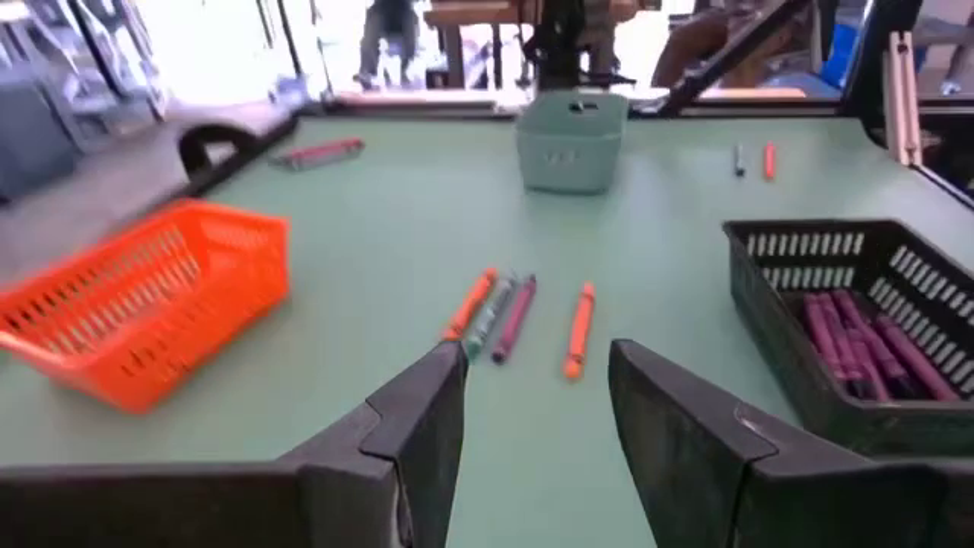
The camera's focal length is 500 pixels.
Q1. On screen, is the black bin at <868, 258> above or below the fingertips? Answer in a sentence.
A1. The black bin at <868, 258> appears above the fingertips in the image.

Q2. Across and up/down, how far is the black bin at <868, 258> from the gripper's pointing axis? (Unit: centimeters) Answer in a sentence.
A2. It's 23.5 cm right and 4.0 cm down in the gripper's frame.

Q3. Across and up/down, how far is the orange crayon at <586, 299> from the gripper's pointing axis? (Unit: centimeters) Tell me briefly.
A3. Go 5.4 cm right and 7.3 cm down.

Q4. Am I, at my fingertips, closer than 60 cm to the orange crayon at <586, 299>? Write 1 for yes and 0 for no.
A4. 1

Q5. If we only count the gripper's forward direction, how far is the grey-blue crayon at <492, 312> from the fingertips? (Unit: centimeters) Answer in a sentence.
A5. The forward distance from the fingertips along the approach axis to the grey-blue crayon at <492, 312> is 20.8 cm.

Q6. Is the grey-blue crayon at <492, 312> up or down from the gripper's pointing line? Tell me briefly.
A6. You'd move down.

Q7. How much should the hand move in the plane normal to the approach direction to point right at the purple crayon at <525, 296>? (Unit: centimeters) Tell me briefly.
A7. Go 1.3 cm right and 7.3 cm down.

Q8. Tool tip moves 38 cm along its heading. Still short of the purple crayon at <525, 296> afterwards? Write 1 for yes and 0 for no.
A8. 0

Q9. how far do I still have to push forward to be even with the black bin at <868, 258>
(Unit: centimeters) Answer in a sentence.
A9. In the pointing direction, the distance still to close between the jaws and the black bin at <868, 258> is 20.9 cm.

